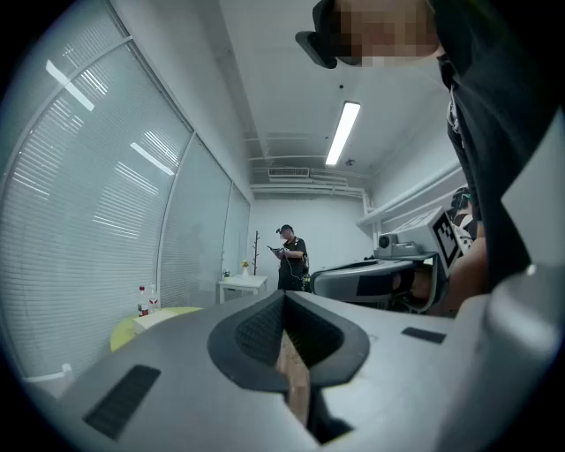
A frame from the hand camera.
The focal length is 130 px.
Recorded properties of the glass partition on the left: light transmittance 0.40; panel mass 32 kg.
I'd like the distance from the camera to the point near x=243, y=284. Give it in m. 1.72m.
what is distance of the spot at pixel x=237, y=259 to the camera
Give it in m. 2.51m.
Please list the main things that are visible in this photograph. People, gripper, tables, bottles, glass partition, ceiling light
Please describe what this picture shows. A wide-angle view from a gripper shows a white room with a glass partition along the left side, one person close to the camera on the right, and another person in dark clothing standing in the background.
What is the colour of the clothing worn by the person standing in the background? Black
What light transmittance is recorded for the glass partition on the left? 0.40
